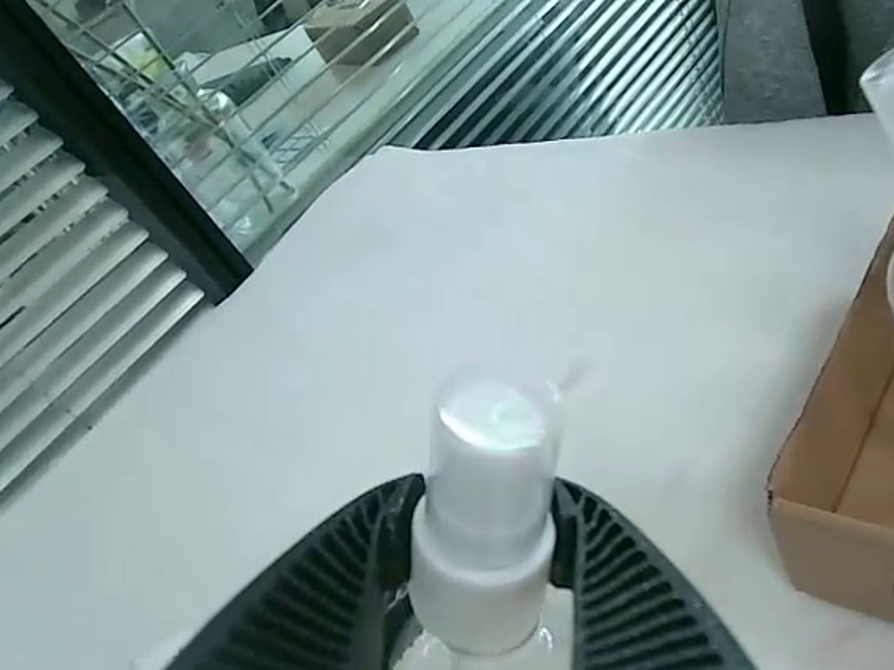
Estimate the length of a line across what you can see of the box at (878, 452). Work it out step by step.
Physical span: about 13.0 cm
Opposite edges: (878, 247), (878, 616)
Apparent span = 616 - 247 = 369 px
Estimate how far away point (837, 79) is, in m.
0.469
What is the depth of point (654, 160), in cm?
45.6
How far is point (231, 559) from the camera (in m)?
0.380
